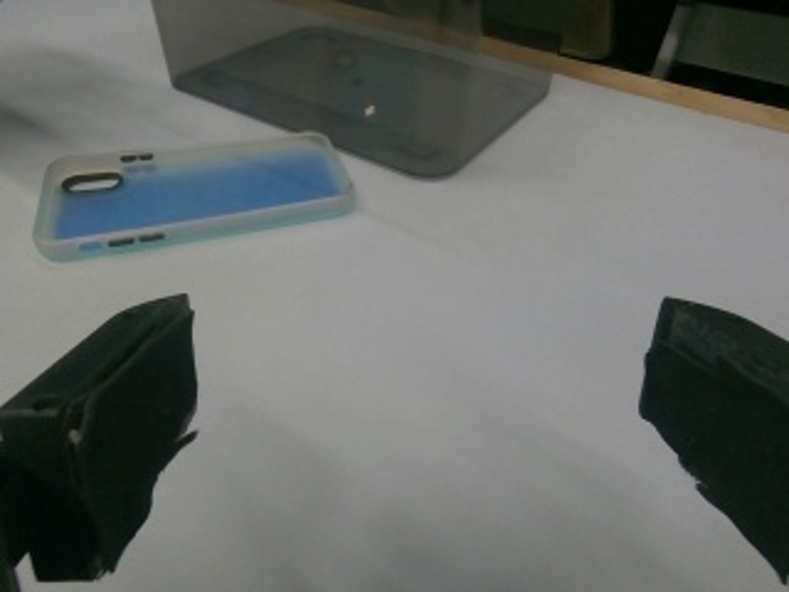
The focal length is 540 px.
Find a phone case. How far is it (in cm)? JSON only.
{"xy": [136, 201], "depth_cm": 27.0}
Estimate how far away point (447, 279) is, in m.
0.23
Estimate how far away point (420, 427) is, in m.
0.18
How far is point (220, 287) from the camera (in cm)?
22.5
